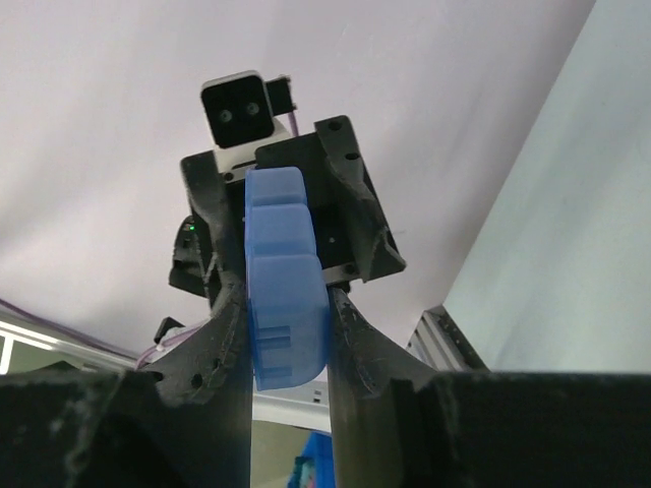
Operator: Depth estimate for the surface at (x=173, y=328), please. (Unit: inches)
Robot: 21.1 inches
Operator: Depth estimate for the pill box at (x=280, y=275), please. (Unit: inches)
Robot: 5.0 inches
Operator: Depth estimate for the surface at (x=192, y=136), please. (Unit: inches)
Robot: 29.0 inches
Operator: Depth estimate for the surface at (x=349, y=108), please. (Unit: inches)
Robot: 29.0 inches
Operator: Depth estimate for the surface at (x=208, y=418), please. (Unit: inches)
Robot: 2.2 inches
Operator: Depth estimate for the surface at (x=451, y=302), please. (Unit: inches)
Robot: 30.5 inches
Operator: I need to know: is the surface at (x=184, y=252) over 20 inches from the camera? Answer yes or no.
Robot: No
